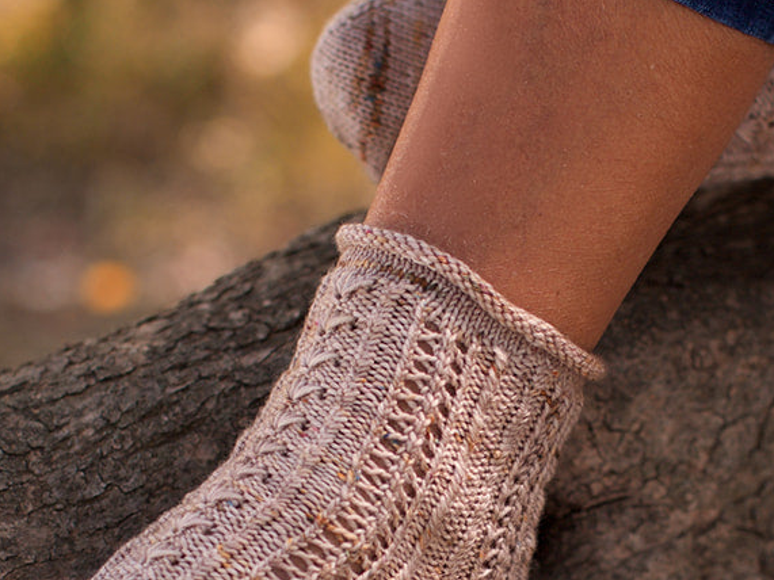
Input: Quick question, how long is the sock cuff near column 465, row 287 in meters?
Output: 0.086 metres
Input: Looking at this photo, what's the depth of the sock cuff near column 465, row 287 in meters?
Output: 0.540 metres
